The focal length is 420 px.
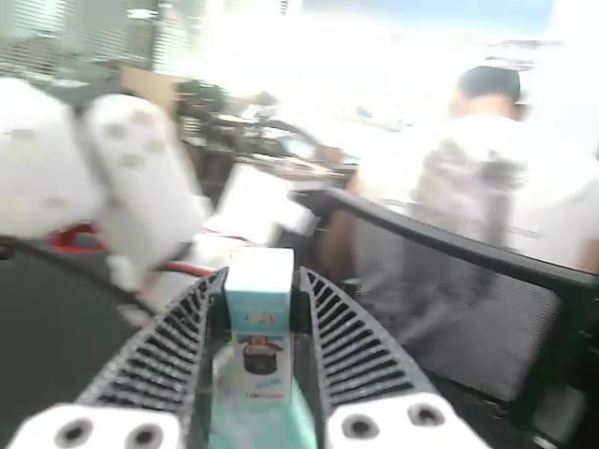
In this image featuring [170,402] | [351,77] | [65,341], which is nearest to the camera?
[170,402]

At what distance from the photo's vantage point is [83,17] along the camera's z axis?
2.91m

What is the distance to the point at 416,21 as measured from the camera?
8.553ft

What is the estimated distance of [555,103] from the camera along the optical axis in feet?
7.15

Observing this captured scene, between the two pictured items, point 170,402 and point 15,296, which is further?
point 15,296

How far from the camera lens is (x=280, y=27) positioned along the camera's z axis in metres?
3.02

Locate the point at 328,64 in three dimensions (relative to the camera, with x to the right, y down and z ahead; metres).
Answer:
(0.236, -1.060, 2.910)

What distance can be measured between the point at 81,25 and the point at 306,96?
63.25 inches

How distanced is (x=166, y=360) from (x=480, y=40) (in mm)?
2785

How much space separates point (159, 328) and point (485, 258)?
0.52m

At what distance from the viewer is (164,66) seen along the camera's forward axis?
3.19 meters

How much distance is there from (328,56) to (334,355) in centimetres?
304.4

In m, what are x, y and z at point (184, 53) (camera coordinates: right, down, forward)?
(-0.819, -1.247, 3.218)

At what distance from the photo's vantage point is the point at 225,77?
322.6 cm

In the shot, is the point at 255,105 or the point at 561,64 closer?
the point at 561,64

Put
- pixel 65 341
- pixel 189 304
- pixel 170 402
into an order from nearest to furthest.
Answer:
pixel 170 402
pixel 189 304
pixel 65 341

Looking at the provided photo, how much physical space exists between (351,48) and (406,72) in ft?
1.37

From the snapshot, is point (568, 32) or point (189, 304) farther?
point (568, 32)

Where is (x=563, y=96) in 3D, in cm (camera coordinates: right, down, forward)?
(136.1, -61.6, 214.5)

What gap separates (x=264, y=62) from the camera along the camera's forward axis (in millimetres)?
3105

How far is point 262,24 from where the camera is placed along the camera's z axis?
10.093 feet

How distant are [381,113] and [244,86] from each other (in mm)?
1068

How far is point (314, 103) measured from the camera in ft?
9.78
